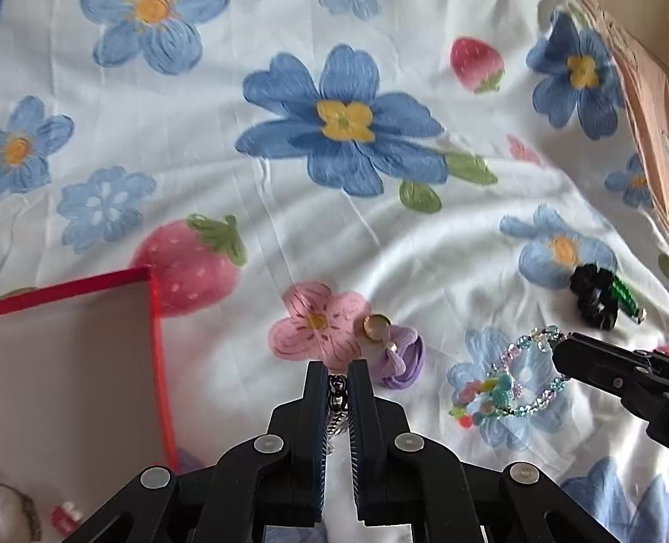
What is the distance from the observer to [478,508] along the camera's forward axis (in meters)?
0.06

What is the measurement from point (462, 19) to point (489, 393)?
573mm

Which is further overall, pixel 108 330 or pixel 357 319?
pixel 357 319

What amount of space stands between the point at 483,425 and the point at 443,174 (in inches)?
12.37

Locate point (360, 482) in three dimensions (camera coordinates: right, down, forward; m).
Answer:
(0.005, 0.044, 0.068)

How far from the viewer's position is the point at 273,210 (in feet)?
1.16

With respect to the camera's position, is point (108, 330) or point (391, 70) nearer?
point (108, 330)

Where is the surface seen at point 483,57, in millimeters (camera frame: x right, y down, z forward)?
(257, -373, 529)

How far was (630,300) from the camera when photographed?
33.6cm

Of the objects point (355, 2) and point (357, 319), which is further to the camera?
point (355, 2)

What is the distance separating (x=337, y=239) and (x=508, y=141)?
0.40 m

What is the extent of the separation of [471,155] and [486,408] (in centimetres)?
37.0

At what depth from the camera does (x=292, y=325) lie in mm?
279

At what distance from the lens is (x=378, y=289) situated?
1.017ft

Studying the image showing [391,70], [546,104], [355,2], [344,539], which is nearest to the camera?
[344,539]

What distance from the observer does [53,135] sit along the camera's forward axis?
1.062 feet

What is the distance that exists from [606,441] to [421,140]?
0.43 metres

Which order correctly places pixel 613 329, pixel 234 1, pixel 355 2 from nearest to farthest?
1. pixel 613 329
2. pixel 234 1
3. pixel 355 2

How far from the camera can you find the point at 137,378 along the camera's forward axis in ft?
0.69

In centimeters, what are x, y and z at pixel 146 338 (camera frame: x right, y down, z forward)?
(-12.9, 4.5, 22.8)

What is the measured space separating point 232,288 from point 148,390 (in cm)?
11.2

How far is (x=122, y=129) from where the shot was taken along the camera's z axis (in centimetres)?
36.8

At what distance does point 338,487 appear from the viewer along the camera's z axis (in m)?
0.20
